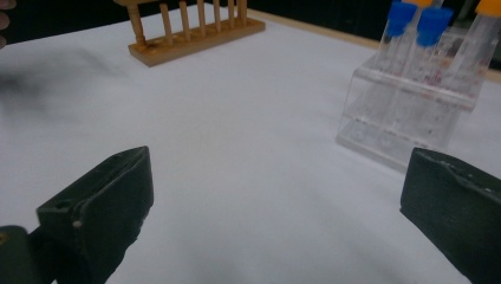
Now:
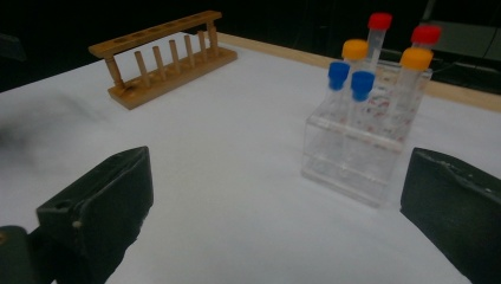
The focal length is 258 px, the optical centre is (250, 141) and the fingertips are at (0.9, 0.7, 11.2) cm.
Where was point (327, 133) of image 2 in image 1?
[378, 87]
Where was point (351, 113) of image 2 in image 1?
[411, 62]
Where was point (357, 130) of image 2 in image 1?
[416, 83]
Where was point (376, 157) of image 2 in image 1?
[435, 117]
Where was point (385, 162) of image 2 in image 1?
[447, 122]
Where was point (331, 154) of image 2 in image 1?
[377, 114]
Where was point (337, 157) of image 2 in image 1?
[384, 118]
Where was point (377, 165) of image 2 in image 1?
[435, 125]
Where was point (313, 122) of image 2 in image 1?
[362, 74]
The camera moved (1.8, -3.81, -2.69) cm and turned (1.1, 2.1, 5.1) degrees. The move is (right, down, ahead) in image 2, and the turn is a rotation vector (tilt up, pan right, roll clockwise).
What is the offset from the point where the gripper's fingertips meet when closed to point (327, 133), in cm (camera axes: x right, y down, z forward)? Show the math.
Same point in image 1: (378, 87)
Lens distortion: small
Without the rotation = (378, 87) rotated by (-1.1, -2.1, -5.1) degrees = (361, 83)
Shift in y = 83 - 133 = -50 px
Pixels from centre = 83 - 141 = -58 px
Depth = (focal length * move down - pixels from centre * move ahead) / shift = (258 * (-3.81) - (-58) * (-2.69)) / (-50) = (-982.98 - 156.02) / (-50) = -1139 / (-50) = 22.8 cm
Right of the camera = (x - centre x) * depth / focal length = (327 - 250) * 22.8 / 258 = 6.8 cm
Down from the camera = (y - centre y) * depth / focal length = (133 - 141) * 22.8 / 258 = -0.7 cm
Offset = (right, down, depth) - fingertips = (6.8, -0.7, 22.8) - (0.9, 0.7, 11.2) = (5.9, -1.4, 11.6) cm
Between the fingers? no
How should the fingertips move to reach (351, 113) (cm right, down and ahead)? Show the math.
Same point in image 1: (411, 62)
Lens distortion: small
Without the rotation = (411, 62) rotated by (-1.1, -2.1, -5.1) degrees = (390, 56)
Shift in y = 56 - 113 = -57 px
Pixels from centre = 56 - 141 = -85 px
Depth = (focal length * move down - pixels from centre * move ahead) / shift = (258 * (-3.81) - (-85) * (-2.69)) / (-57) = (-982.98 - 228.65) / (-57) = -1211.63 / (-57) = 21.3 cm
Right of the camera = (x - centre x) * depth / focal length = (351 - 250) * 21.3 / 258 = 8.3 cm
Down from the camera = (y - centre y) * depth / focal length = (113 - 141) * 21.3 / 258 = -2.3 cm
Offset = (right, down, depth) - fingertips = (8.3, -2.3, 21.3) - (0.9, 0.7, 11.2) = (7.4, -3.0, 10.1) cm
Between the fingers? no
